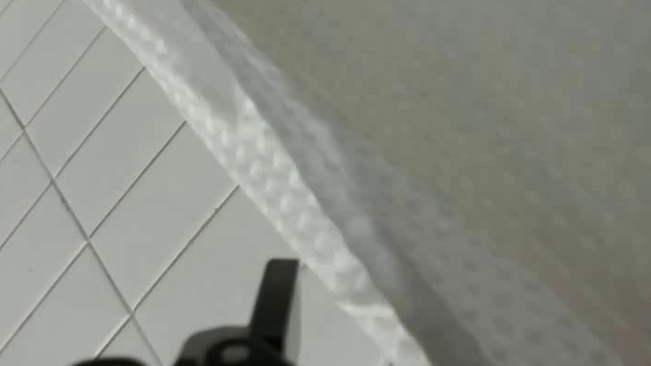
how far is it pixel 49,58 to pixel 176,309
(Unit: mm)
Estimated: 284 mm.
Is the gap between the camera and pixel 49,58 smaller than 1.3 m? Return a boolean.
true
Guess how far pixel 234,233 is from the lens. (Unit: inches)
I'd say 16.1 in.
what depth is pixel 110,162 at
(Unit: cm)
Estimated at 49.7 cm.
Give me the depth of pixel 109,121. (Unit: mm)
It's about 513 mm away.
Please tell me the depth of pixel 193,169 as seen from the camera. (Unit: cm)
Close to 44.6 cm.
